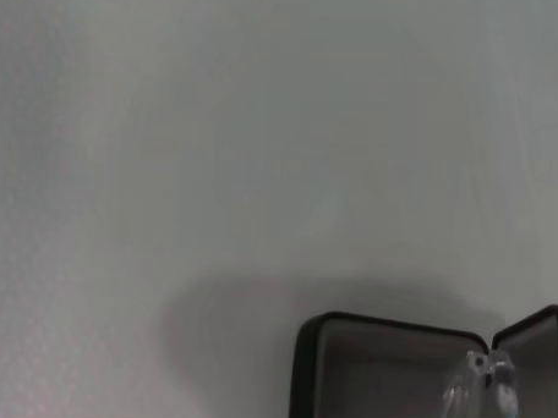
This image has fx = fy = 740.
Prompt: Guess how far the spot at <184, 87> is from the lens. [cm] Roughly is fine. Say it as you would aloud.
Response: Twenty-five centimetres

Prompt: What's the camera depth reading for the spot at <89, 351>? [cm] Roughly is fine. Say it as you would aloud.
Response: Twenty-two centimetres

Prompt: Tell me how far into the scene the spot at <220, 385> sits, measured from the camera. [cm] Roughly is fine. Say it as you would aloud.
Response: Twenty-four centimetres

